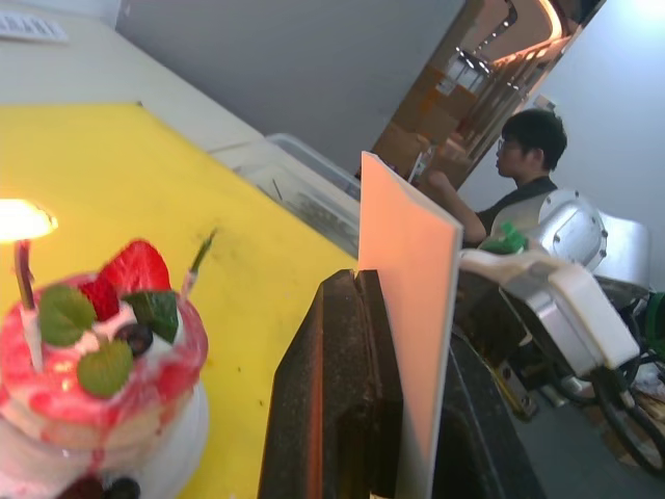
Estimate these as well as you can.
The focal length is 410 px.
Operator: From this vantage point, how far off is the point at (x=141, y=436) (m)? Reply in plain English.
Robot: The distance from the camera to the point at (x=141, y=436) is 0.176 m.
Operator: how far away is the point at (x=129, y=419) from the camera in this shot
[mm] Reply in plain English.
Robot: In this image, the depth of the point at (x=129, y=419) is roughly 163 mm.
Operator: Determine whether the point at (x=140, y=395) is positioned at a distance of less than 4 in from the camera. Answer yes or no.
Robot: No.
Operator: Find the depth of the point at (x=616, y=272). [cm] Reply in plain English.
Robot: The point at (x=616, y=272) lies at roughly 26.8 cm from the camera.
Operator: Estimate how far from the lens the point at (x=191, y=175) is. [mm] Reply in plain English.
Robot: Along the camera's viewing axis, the point at (x=191, y=175) is 453 mm out.
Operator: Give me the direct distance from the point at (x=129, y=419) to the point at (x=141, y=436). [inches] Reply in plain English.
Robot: The 3D distance between the point at (x=129, y=419) and the point at (x=141, y=436) comes to 0.7 in.
